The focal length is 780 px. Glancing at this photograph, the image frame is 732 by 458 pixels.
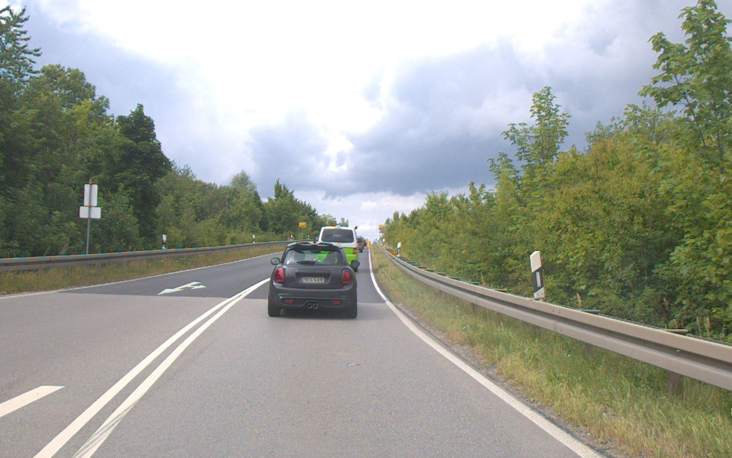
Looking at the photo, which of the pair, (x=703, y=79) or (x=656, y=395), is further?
(x=703, y=79)

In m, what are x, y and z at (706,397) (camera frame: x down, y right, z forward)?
(1.28, 2.71, 6.32)

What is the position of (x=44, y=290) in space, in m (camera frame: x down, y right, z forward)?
(1.49, -8.16, 19.62)

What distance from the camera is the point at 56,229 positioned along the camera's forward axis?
25.2m

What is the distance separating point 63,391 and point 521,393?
4.58 meters

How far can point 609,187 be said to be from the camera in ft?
41.7

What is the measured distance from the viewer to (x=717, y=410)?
612 centimetres

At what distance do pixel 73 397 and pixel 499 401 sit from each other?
408cm

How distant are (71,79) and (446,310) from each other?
37.5 m

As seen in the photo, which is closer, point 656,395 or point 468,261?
point 656,395

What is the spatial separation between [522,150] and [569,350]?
36.2ft

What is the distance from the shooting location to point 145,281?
78.0 ft

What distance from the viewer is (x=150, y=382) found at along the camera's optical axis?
825 centimetres

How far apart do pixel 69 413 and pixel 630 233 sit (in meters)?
8.73

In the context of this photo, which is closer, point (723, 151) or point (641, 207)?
point (723, 151)

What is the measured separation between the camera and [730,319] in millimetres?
9420

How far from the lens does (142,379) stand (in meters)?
8.41

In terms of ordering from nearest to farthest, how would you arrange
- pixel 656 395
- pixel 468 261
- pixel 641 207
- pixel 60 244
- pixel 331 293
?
pixel 656 395 < pixel 641 207 < pixel 331 293 < pixel 468 261 < pixel 60 244

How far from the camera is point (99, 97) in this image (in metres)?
48.2

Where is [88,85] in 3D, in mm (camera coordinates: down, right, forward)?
(-8390, -17078, 47882)

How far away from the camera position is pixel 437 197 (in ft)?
164

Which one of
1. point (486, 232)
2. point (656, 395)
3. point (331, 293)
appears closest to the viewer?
point (656, 395)

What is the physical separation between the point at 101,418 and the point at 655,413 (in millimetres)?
4538
